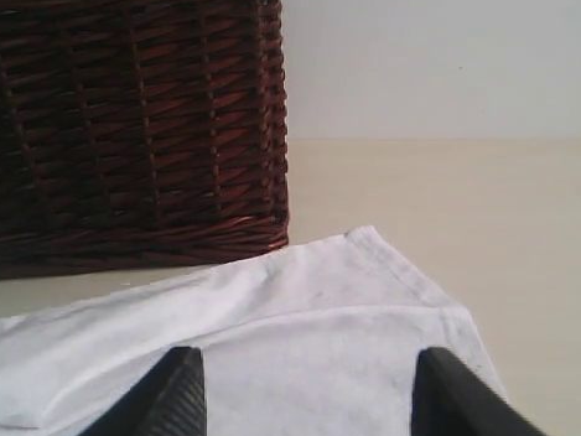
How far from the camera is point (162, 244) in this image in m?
0.468

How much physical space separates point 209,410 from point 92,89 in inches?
8.49

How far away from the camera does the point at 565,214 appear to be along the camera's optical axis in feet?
1.702

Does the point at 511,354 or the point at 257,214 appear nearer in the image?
the point at 511,354

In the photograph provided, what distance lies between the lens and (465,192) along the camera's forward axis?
559 millimetres

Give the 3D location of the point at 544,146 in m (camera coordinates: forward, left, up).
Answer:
(0.633, -0.265, 0.074)

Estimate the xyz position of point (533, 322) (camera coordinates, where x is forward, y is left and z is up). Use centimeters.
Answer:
(40.4, -16.1, -7.0)

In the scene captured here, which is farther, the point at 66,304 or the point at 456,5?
the point at 456,5

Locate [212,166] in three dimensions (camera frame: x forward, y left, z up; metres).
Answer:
(0.440, 0.056, 0.037)

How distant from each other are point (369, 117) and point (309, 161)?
8.9 centimetres

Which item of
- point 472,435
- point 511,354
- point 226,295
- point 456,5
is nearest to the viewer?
point 472,435

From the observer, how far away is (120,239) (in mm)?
465

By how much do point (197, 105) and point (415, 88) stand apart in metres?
0.298

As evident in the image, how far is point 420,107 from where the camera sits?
64.5cm

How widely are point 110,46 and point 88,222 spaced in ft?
0.445

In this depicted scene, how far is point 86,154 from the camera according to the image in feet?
1.398

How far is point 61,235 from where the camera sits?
18.07 inches

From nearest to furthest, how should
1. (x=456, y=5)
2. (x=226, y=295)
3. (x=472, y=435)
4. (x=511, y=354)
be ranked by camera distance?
1. (x=472, y=435)
2. (x=511, y=354)
3. (x=226, y=295)
4. (x=456, y=5)

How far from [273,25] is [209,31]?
0.140ft

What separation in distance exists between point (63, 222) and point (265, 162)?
0.506ft

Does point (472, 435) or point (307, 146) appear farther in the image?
point (307, 146)

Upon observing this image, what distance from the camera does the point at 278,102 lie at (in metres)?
0.430

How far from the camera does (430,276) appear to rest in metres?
0.452
